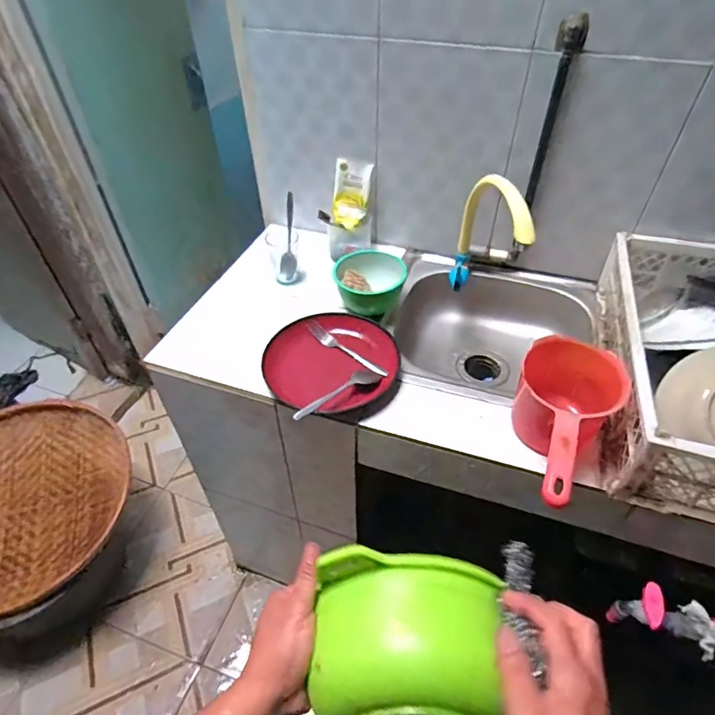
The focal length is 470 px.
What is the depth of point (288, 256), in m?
0.918
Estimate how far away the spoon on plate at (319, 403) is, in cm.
73.1
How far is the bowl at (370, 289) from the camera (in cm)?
90.7
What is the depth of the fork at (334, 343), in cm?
81.5
